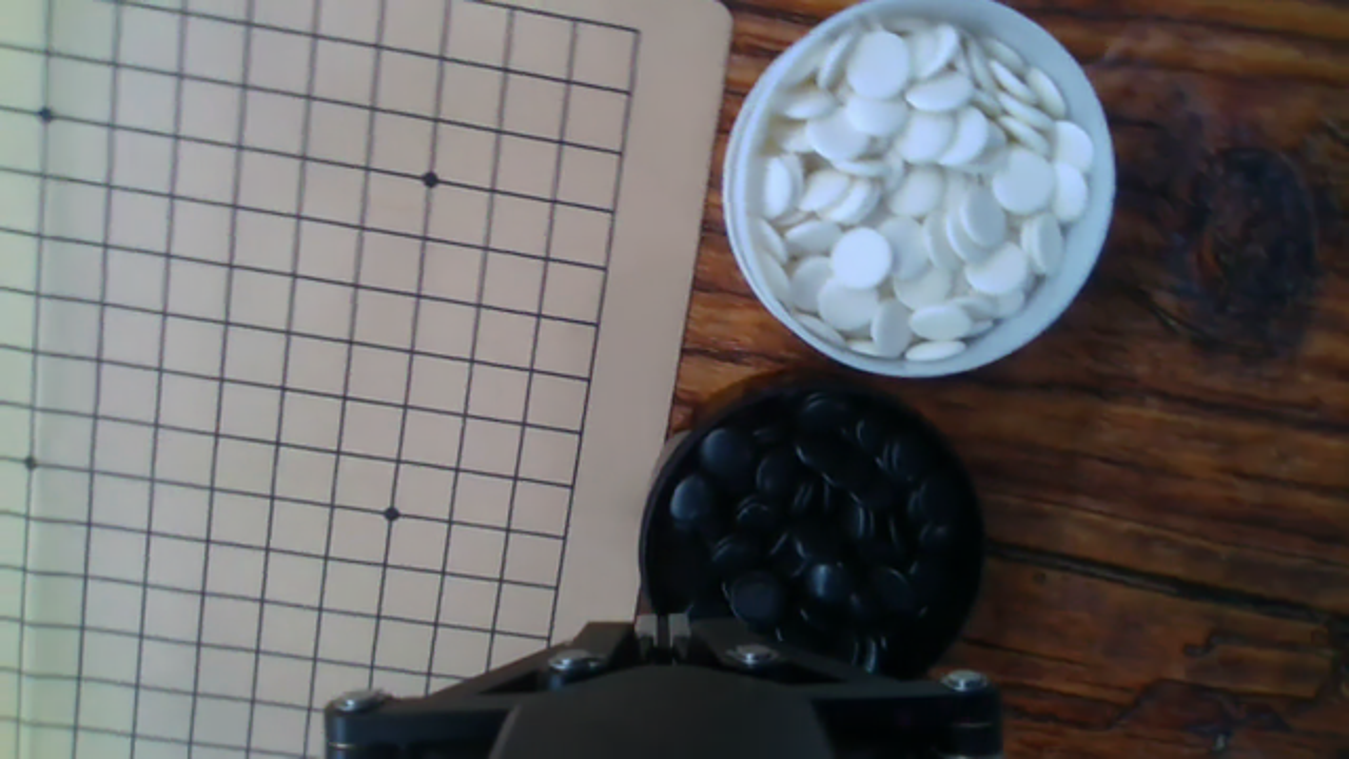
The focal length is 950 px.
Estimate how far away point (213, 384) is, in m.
0.373
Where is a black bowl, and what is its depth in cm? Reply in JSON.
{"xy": [846, 528], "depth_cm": 35.7}
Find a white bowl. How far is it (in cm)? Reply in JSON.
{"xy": [1027, 39], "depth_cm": 32.3}
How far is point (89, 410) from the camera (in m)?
0.372
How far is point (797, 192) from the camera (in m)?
0.324
